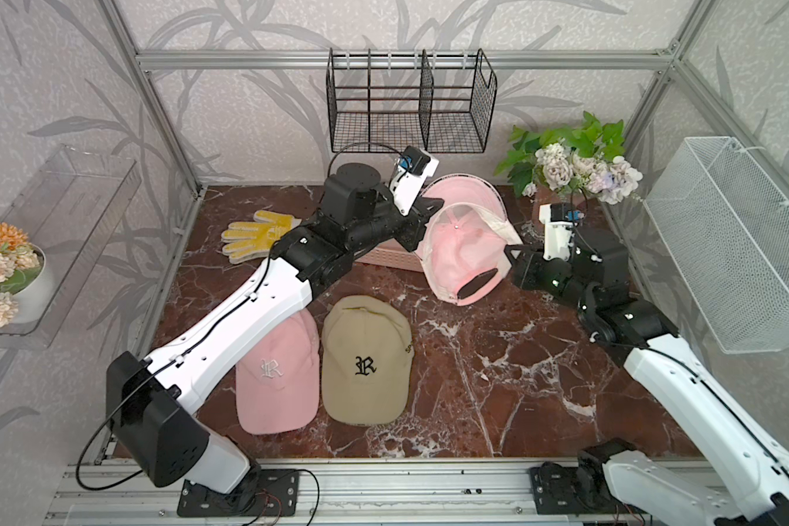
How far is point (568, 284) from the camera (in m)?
0.64
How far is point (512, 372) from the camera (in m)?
0.89
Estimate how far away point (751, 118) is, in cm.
79.5
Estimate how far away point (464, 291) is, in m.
1.02
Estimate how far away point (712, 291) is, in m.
0.93
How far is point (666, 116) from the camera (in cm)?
102.8
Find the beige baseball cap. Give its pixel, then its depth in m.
(366, 345), 0.830 m
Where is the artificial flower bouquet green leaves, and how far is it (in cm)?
(588, 157), 87.0 cm
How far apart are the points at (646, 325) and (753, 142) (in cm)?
49.2
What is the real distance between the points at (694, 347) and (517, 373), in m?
0.40
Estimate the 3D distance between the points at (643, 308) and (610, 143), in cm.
46.2
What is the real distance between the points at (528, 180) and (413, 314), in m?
0.38
